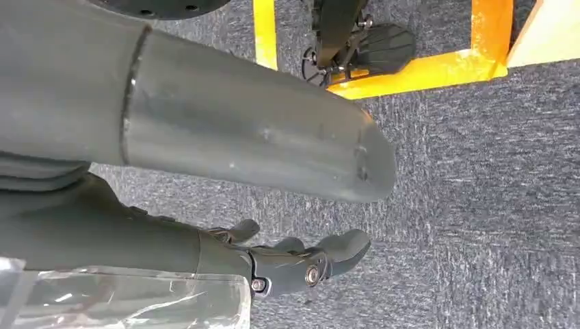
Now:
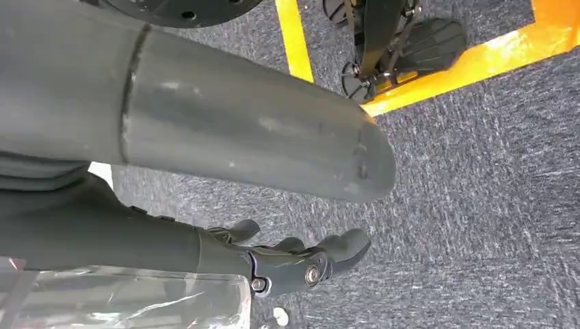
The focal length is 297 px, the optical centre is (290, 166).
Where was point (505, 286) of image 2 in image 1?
[403, 265]
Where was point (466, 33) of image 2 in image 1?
[416, 44]
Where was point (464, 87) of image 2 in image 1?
[405, 93]
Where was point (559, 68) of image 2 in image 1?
[479, 93]
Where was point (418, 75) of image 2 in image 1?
[369, 73]
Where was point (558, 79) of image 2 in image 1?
[476, 102]
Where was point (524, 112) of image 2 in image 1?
[446, 125]
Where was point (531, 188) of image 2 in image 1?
[438, 189]
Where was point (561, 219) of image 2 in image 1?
[454, 218]
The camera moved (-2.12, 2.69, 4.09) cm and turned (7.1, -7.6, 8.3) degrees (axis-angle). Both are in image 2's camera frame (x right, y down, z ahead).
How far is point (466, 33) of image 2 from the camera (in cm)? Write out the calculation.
Same point in image 1: (416, 44)
Lens distortion: small
Without the rotation = (416, 44) rotated by (-7.1, 7.6, -8.3) degrees = (441, 59)
Shift in y = 59 - 33 = 26 px
Pixels from centre = 59 - 166 = -107 px
Depth = (focal length * move down - pixels from centre * move ahead) / shift = (297 * 2.69 - (-107) * 4.09) / 26 = (798.93 - (-437.63)) / 26 = 1236.56 / 26 = 47.6 cm
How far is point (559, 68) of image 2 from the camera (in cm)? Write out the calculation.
Same point in image 1: (479, 93)
Lens distortion: small
Without the rotation = (479, 93) rotated by (-7.1, 7.6, -8.3) degrees = (521, 95)
Shift in x = 521 - 559 = -38 px
Pixels from centre = 521 - 290 = 231 px
Depth = (focal length * move right - pixels from centre * move ahead) / shift = (297 * (-2.12) - 231 * 4.09) / (-38) = (-629.64 - 944.79) / (-38) = -1574.43 / (-38) = 41.4 cm
